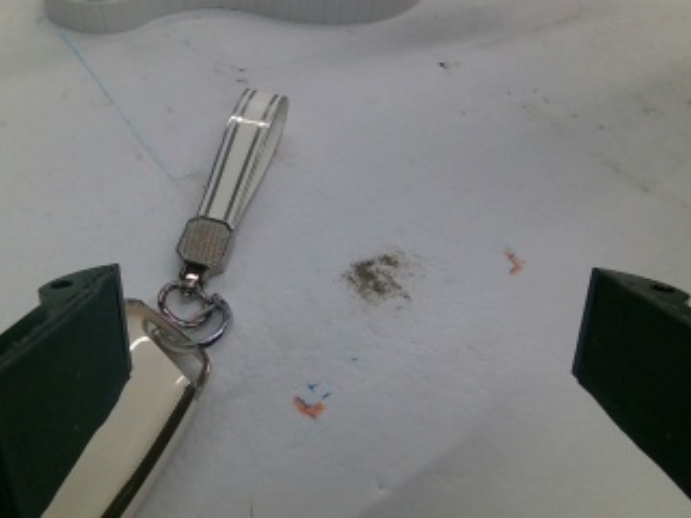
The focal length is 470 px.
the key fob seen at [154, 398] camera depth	0.121 metres
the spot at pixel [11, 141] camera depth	0.181 metres
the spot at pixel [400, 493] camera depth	0.130 metres
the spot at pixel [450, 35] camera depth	0.292 metres
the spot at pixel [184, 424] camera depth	0.121 metres
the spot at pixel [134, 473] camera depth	0.109 metres
